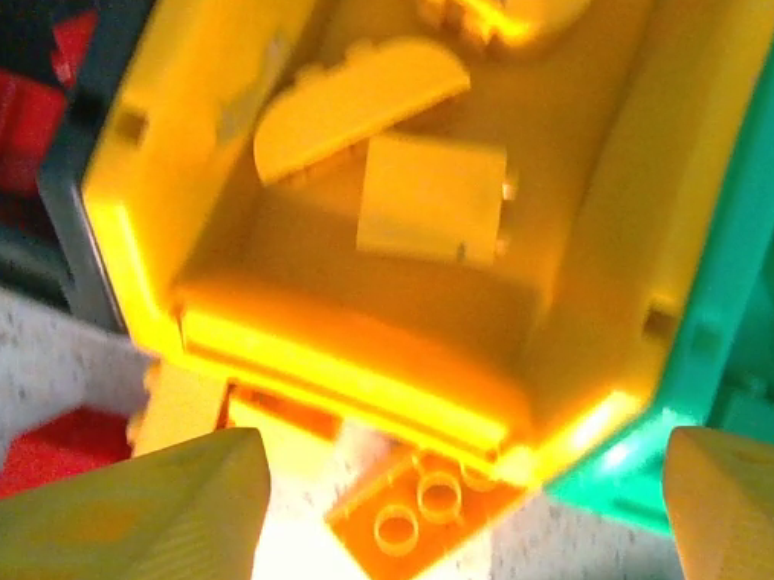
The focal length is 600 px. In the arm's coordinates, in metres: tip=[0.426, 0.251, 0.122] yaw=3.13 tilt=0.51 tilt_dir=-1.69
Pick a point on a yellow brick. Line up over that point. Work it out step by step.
Yellow brick: pixel (431, 199)
Where the gripper would land: (450, 380)
Gap right in the image ≈ -0.005 m
Gap up in the image ≈ 0.048 m
Image right, in the arm's axes = (cos(yaw), sin(yaw)) = (cos(3.13), sin(3.13)) = (-1.000, 0.012)
Image up, in the arm's axes = (-sin(yaw), cos(yaw)) = (-0.012, -1.000)
Move = gap right × image right + gap up × image up = -0.005 × (-1.000, 0.012) + 0.048 × (-0.012, -1.000) = (0.004, -0.048) m
Goal = tip + move = (0.426, 0.251) + (0.004, -0.048) = (0.430, 0.203) m
Length of the move = √(0.004² + (-0.048)²) = 0.048 m
Lined up before the move (within 0.02 m)? 0.048 ≥ 0.02, so no
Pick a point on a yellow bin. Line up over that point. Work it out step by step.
Yellow bin: pixel (684, 156)
Where the gripper would land: (450, 380)
Gap right in the image ≈ 0.049 m
Gap up in the image ≈ 0.053 m
Image right, in the arm's axes = (cos(yaw), sin(yaw)) = (cos(3.13), sin(3.13)) = (-1.000, 0.012)
Image up, in the arm's axes = (-sin(yaw), cos(yaw)) = (-0.012, -1.000)
Move = gap right × image right + gap up × image up = 0.049 × (-1.000, 0.012) + 0.053 × (-0.012, -1.000) = (-0.050, -0.052) m
Goal = tip + move = (0.426, 0.251) + (-0.050, -0.052) = (0.376, 0.199) m
Length of the move = √((-0.050)² + (-0.052)²) = 0.072 m
Lined up before the move (within 0.02 m)? 0.072 ≥ 0.02, so no
